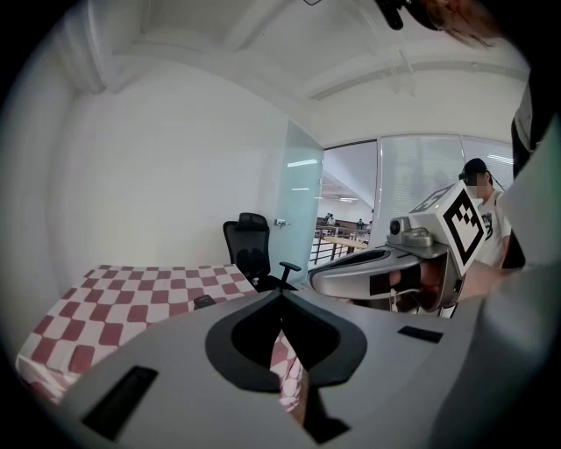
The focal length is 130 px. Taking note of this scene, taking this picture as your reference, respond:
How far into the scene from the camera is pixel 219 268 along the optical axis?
27.07 inches

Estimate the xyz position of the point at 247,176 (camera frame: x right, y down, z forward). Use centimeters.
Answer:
(-34.4, -52.0, 133.8)

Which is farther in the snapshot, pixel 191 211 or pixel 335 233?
pixel 335 233

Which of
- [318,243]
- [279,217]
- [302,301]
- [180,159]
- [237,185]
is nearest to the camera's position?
[302,301]

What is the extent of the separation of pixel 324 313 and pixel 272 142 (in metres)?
1.736

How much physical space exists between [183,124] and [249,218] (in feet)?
3.526

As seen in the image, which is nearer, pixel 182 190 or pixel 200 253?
pixel 182 190

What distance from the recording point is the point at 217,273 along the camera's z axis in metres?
0.637

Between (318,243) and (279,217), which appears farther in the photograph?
(318,243)

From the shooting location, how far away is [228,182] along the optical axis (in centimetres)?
122.7

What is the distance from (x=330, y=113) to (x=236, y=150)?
6.406 ft

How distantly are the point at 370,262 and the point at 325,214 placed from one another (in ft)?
9.416

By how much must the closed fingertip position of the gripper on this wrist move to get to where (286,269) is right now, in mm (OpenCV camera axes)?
(54, 387, 1164)

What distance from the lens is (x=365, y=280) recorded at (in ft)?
0.320

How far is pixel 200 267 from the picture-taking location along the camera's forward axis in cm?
64.4

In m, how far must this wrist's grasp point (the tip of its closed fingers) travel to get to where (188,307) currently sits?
0.456

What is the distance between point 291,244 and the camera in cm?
182.8

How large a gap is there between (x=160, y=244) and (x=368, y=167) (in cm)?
268.6

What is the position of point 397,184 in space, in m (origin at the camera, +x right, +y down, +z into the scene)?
(1.452, -0.505, 1.277)

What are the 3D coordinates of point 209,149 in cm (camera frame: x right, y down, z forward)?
(-65.1, -70.8, 104.8)

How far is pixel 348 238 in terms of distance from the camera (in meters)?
2.684

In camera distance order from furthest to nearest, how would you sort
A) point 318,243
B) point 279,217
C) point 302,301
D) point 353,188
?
point 318,243
point 353,188
point 279,217
point 302,301

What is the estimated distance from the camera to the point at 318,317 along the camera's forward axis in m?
0.062

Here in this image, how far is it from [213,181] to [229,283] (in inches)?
38.21

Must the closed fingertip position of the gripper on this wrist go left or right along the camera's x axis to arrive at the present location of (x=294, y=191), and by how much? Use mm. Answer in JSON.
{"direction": "right", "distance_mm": 195}

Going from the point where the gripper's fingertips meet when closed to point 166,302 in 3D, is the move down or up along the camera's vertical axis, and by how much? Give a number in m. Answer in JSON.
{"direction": "down", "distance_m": 0.214}

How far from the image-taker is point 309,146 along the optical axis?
181.9 cm
